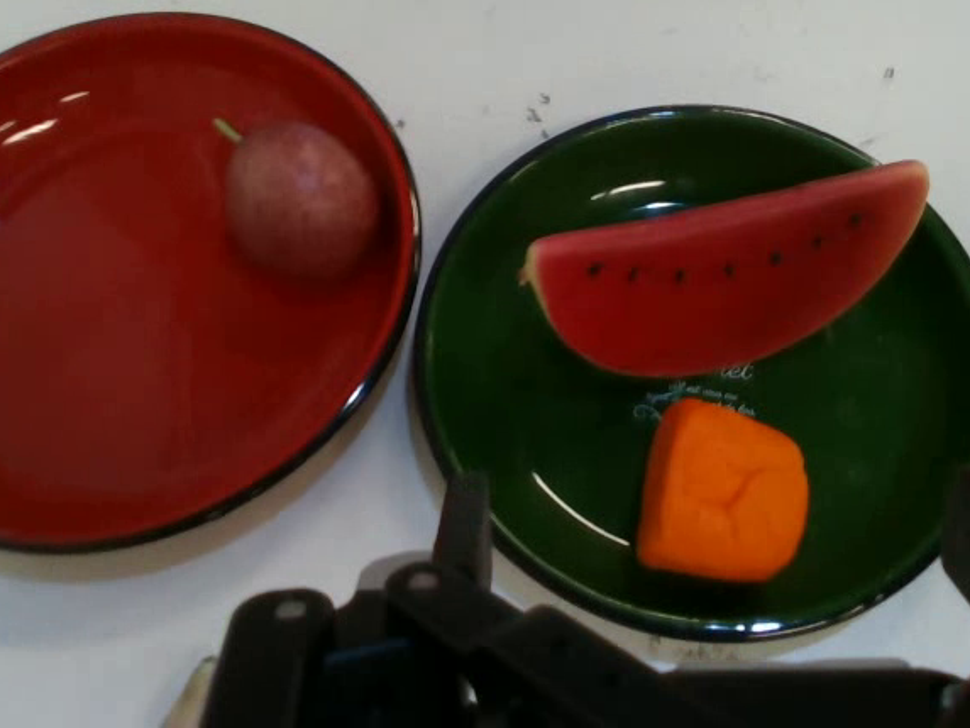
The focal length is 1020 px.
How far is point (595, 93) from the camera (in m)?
0.490
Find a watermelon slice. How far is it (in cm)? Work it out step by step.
Position in the image: (727, 278)
Edges: (547, 321), (905, 246)
Size in the image = √((905 - 547)² + (321 - 246)²) = 366 px
Real size ≈ 14.0 cm
Depth = focal length × real size / size in the image = 1020 × 14.0 / 366 = 39.0 cm
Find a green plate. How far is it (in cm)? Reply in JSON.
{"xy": [491, 425], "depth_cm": 41.0}
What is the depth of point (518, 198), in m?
0.432
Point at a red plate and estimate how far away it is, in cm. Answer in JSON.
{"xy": [119, 407], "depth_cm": 42.4}
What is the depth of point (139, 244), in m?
0.457
